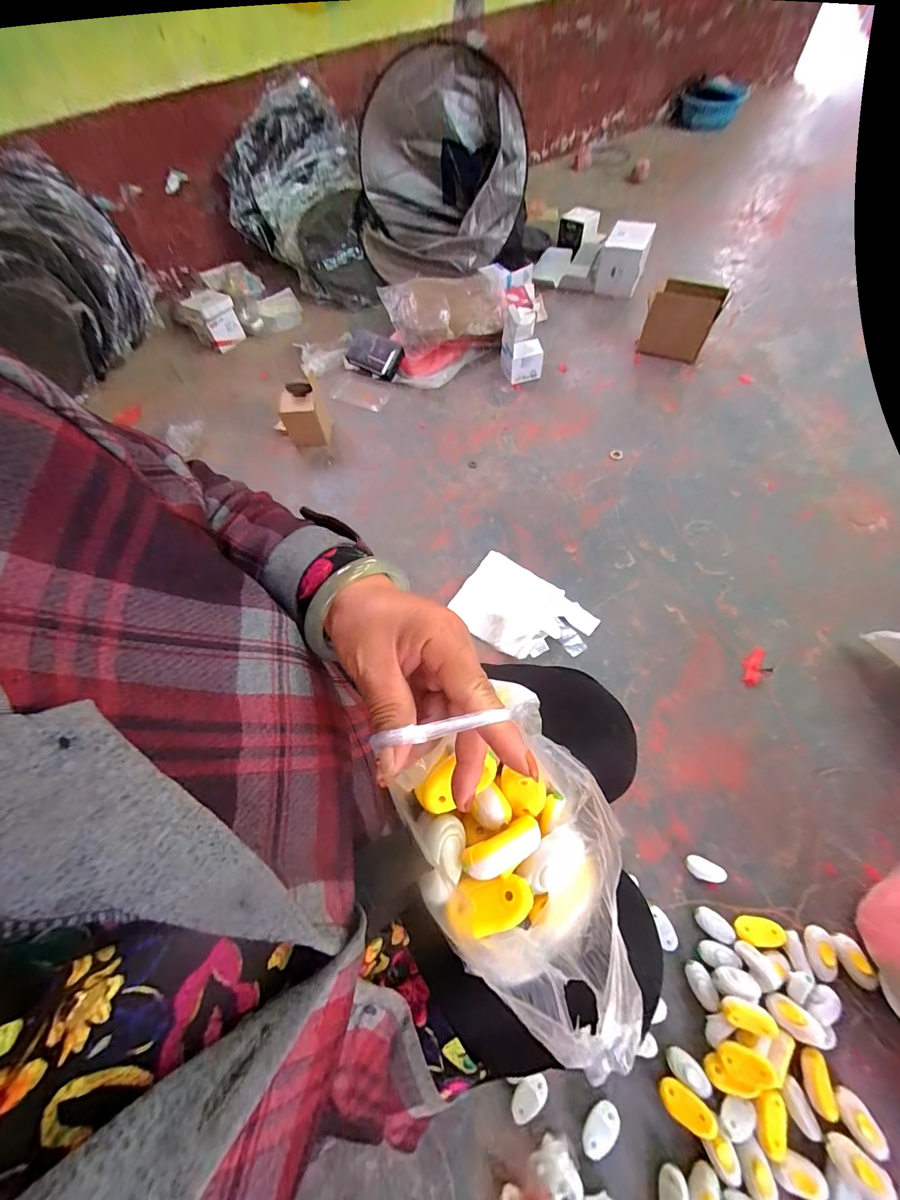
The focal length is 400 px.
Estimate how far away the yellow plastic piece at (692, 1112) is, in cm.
49.5
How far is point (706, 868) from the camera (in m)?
0.61
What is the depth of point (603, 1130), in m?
0.49
